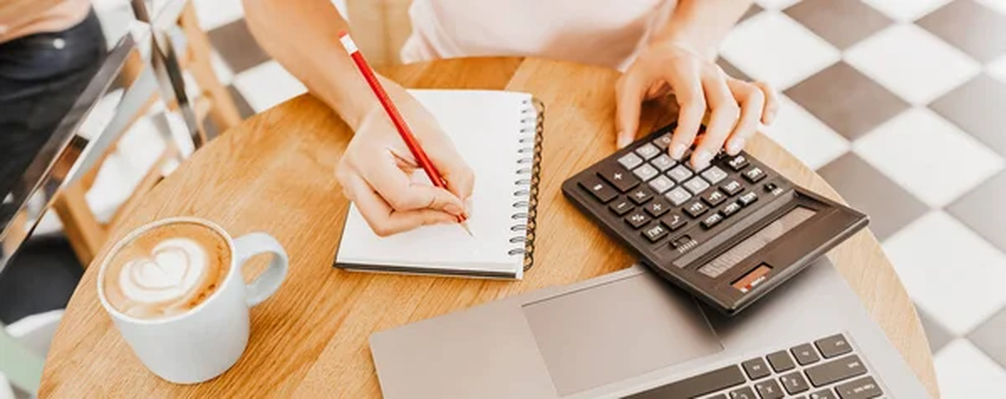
(1) How far is the spiral notebook at [492, 198] from the red pencil at [396, 116]?
1. 21.3 cm
2. 42.9 cm
3. 10.5 cm
Solution: 3
(2) Estimate the camera's range to the spiral notebook at [492, 198].
1. 42.0 cm
2. 91.5 cm
Solution: 2
(3) Where along the depth axis is the point at [446, 19], counting from the camera?
1. 226.9 cm
2. 119.7 cm
Solution: 2
(4) How far does the white coffee cup at [208, 319] lie from the point of view of this shot?
1. 47.1 cm
2. 76.9 cm
Solution: 2
(5) Am I right that the point at [498, 17] is closer to the camera than the black calculator at [710, 218], or not?
1. Yes
2. No
Solution: 2
